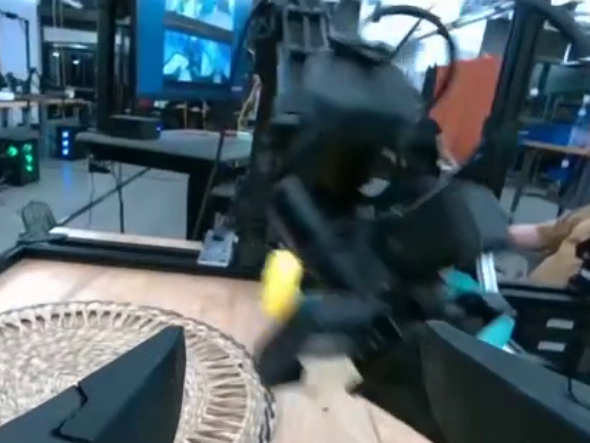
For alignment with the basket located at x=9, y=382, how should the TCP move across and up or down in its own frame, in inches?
Move the gripper 9.7 in left and 8.1 in down.

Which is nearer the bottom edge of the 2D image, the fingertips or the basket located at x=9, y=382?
The basket located at x=9, y=382 is closer to the bottom edge than the fingertips.

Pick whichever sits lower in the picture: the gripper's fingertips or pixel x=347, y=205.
In the picture, the gripper's fingertips appear lower than pixel x=347, y=205.

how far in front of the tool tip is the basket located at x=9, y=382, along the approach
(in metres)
Something like 0.273 m.

